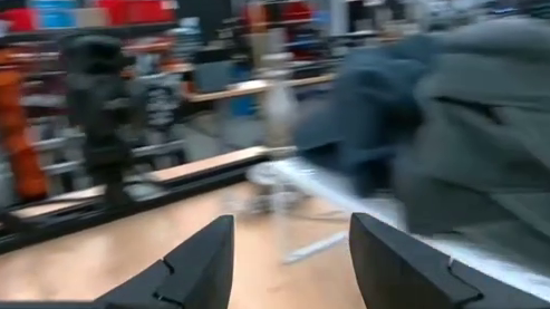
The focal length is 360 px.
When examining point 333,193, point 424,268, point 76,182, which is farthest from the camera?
point 76,182

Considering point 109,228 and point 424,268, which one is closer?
point 424,268

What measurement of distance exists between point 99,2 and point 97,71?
1847 mm

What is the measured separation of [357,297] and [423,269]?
1.220ft

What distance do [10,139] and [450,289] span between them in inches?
108.40

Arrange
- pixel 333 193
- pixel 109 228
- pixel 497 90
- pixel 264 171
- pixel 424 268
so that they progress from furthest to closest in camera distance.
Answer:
pixel 264 171, pixel 109 228, pixel 333 193, pixel 497 90, pixel 424 268

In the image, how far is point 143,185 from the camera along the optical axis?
2.211ft

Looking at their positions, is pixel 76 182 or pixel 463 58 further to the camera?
pixel 76 182

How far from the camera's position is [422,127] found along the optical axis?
0.866ft

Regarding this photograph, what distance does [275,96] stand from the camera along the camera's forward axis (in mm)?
630

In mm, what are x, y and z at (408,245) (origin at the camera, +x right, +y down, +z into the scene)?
(30, 21, 82)

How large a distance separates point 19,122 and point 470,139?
102.17 inches

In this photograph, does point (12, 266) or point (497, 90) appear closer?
point (497, 90)

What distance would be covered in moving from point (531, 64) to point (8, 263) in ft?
2.155

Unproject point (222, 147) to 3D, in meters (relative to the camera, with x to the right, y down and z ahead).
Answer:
(-0.425, -0.052, 2.875)

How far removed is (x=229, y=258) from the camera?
3.62 inches

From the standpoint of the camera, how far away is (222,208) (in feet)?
2.061

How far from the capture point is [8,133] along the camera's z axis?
7.173 feet

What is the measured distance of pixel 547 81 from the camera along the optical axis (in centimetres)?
22.7

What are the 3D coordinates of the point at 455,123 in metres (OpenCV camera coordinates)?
(0.119, -0.020, 0.243)

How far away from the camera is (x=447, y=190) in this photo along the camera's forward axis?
0.807 ft

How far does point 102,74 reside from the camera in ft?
1.470

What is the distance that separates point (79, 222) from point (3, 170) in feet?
7.363
